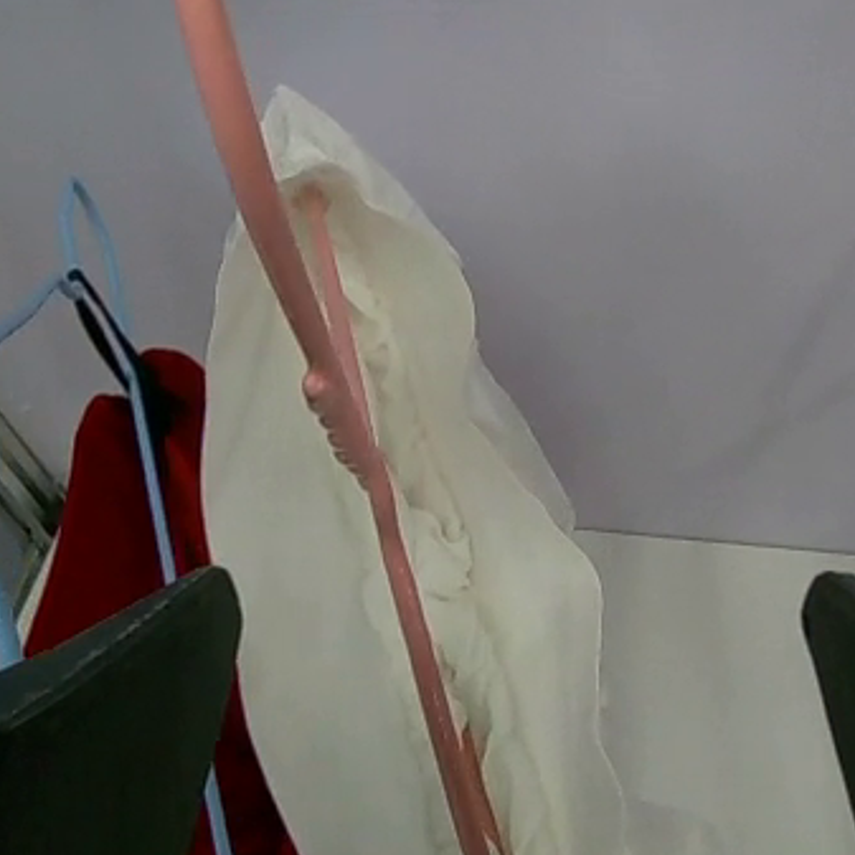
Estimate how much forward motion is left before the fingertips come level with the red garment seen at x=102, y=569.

9.0 centimeters

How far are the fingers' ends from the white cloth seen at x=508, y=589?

9.0 centimeters

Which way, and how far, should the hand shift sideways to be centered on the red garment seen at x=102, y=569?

left by 13.5 centimeters

